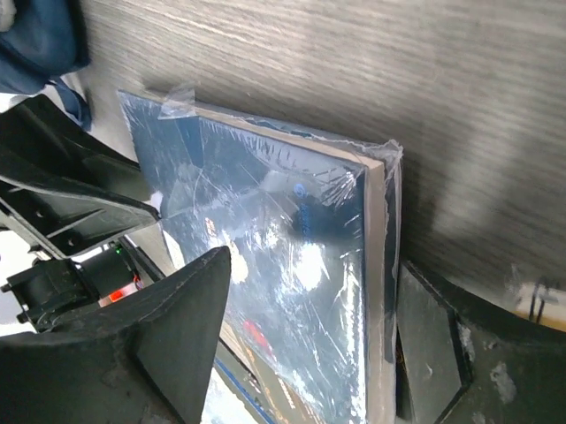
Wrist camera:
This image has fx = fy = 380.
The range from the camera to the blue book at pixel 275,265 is 16.9 cm.
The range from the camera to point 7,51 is 31.6 cm.
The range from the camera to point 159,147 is 23.5 cm.
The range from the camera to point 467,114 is 10.3 cm.
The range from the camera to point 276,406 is 34.9 cm.
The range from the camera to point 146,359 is 7.7 cm.
